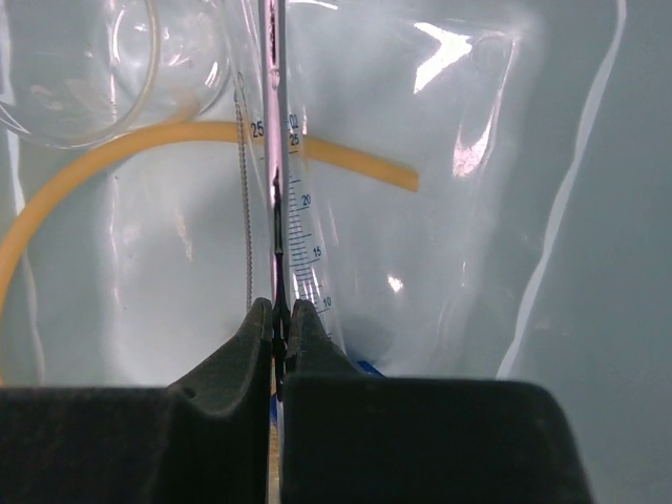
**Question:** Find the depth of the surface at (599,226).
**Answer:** roughly 18.4 cm

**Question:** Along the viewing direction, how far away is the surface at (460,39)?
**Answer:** roughly 16.3 cm

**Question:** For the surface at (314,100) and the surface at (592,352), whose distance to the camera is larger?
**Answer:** the surface at (592,352)

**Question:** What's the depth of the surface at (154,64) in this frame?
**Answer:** roughly 16.9 cm

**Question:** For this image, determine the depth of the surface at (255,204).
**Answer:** roughly 18.8 cm

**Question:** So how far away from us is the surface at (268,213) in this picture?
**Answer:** roughly 17.8 cm

